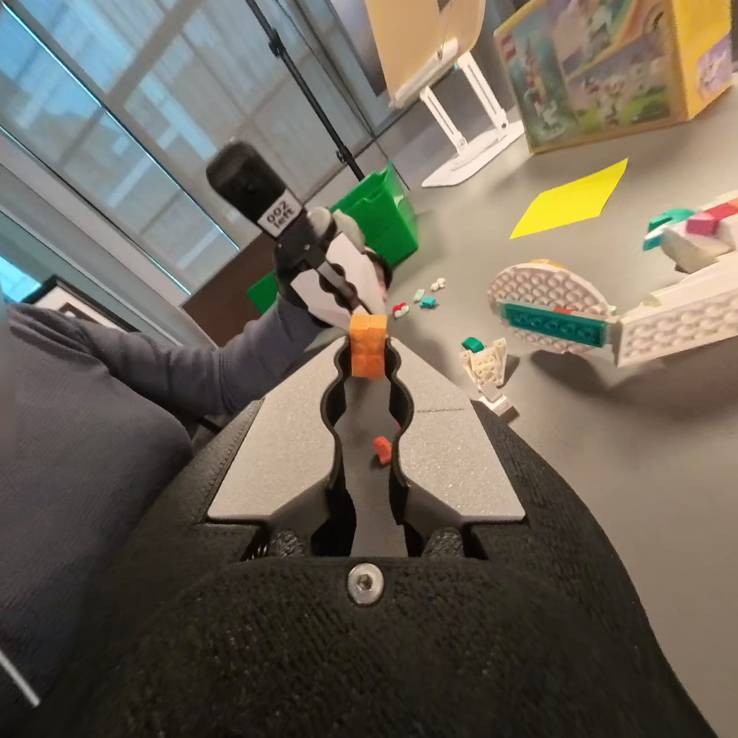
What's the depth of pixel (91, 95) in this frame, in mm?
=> 2305 millimetres from the camera.
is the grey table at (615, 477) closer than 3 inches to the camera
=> No
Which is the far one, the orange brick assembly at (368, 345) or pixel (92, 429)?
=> Looks like pixel (92, 429).
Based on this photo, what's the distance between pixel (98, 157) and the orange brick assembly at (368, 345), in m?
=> 3.649 metres
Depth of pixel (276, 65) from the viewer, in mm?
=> The depth is 2283 millimetres.
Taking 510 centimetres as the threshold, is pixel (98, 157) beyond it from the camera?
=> No
